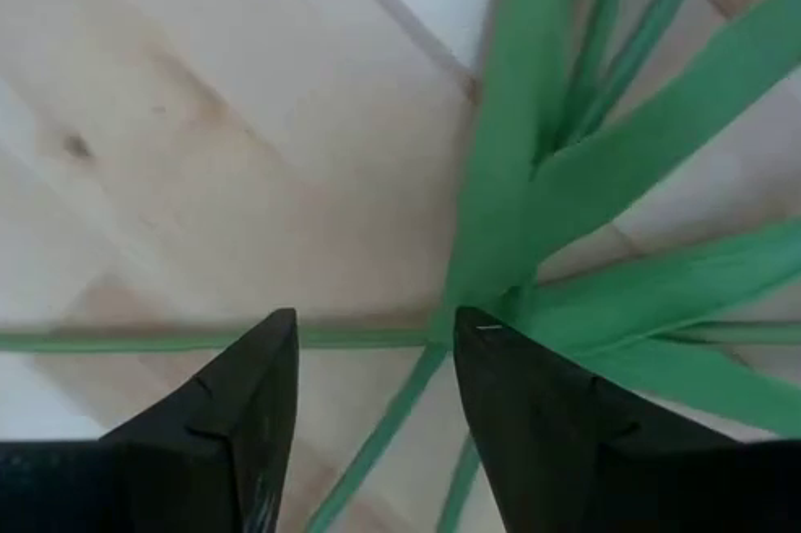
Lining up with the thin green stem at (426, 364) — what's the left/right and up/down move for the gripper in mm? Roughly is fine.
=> 14 millimetres right, 19 millimetres down
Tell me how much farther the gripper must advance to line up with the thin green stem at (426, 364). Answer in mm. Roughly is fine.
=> roughly 18 millimetres
